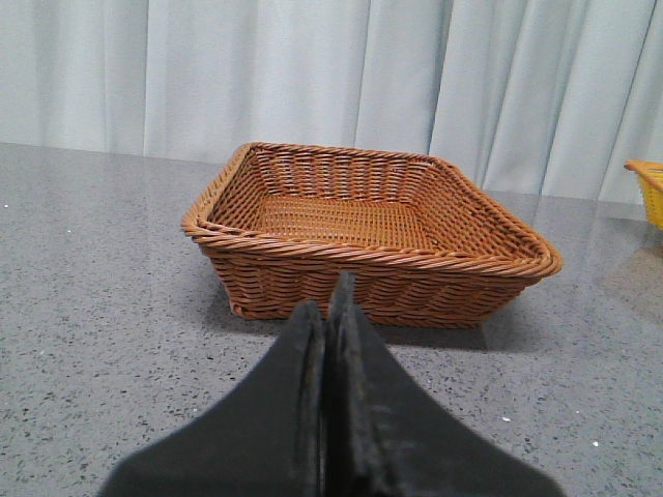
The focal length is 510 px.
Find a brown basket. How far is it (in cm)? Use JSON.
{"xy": [291, 214], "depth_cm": 54.0}
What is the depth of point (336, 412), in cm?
9.0
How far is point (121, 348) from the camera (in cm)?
29.4
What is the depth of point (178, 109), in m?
0.755
